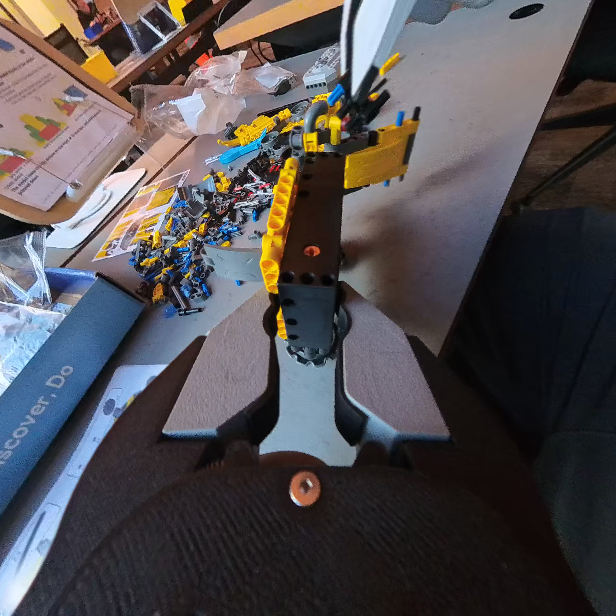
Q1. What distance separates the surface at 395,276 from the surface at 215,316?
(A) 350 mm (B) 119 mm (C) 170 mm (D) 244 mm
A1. (C)

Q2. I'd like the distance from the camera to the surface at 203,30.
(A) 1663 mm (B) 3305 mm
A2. (A)

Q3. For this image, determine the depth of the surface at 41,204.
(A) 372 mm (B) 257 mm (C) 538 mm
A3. (A)

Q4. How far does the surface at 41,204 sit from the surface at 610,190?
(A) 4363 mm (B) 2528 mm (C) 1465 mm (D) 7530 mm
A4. (C)

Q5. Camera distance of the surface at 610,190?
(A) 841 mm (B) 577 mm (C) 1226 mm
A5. (A)

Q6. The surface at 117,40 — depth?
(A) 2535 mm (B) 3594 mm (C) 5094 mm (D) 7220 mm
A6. (B)

